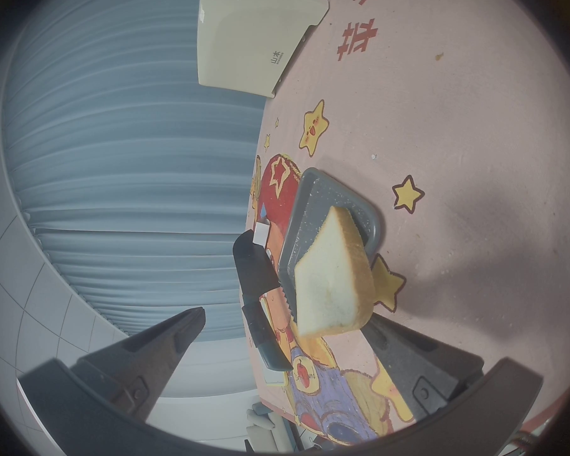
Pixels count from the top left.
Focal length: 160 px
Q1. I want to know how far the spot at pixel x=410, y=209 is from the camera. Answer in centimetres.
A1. 7.6 cm.

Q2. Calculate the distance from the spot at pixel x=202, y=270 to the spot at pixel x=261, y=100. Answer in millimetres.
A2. 1401 mm.

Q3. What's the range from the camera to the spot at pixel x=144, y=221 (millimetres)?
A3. 898 mm.

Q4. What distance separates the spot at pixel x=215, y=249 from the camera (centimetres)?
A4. 124.2 cm.

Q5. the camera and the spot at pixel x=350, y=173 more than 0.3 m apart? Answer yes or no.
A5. No.

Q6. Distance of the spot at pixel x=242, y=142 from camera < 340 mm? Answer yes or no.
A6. No.

